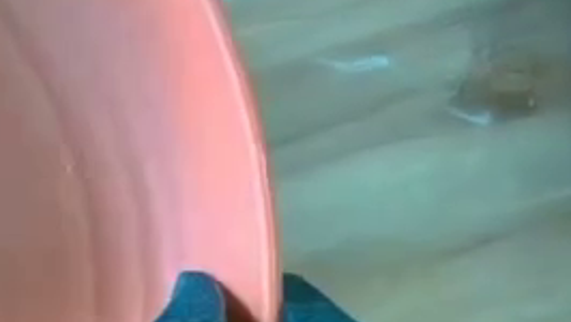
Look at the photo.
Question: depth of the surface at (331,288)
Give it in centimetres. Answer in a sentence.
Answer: It's about 14.0 cm away.

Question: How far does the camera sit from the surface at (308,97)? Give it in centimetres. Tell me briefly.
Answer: 13.7 cm from the camera.

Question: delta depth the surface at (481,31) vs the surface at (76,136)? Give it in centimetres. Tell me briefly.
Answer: Roughly 2.7 cm farther from the camera.

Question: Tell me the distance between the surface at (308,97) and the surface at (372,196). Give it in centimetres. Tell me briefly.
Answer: About 2.4 cm, straight-line.

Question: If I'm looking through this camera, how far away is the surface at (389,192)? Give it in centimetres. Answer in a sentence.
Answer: It's roughly 14.3 cm from the lens.

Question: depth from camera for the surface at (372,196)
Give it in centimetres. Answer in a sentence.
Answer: That's 14.2 cm.

